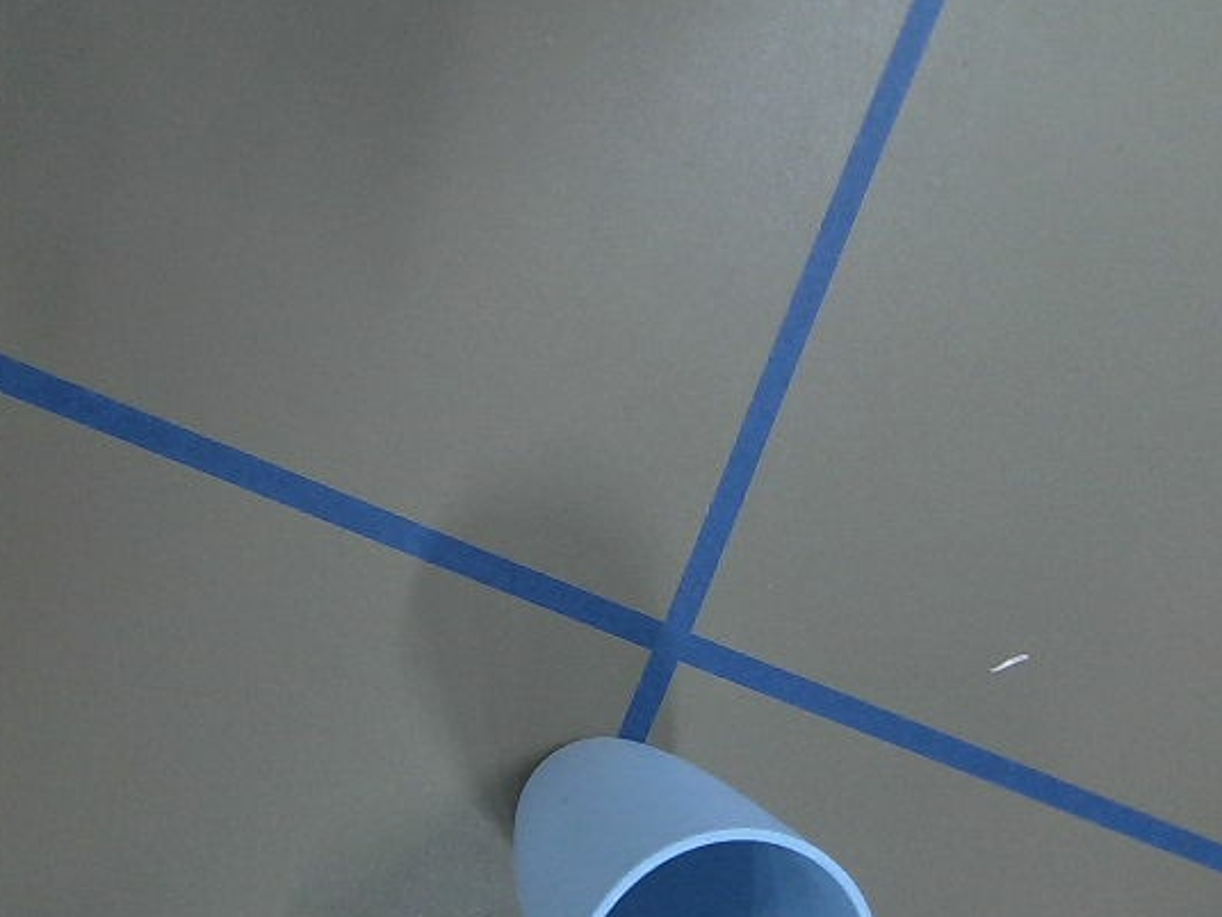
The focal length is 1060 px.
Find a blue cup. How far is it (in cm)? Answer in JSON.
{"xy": [685, 913], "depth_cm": 31.6}
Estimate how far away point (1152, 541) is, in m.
0.377
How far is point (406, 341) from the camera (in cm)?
32.2
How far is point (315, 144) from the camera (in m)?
0.312
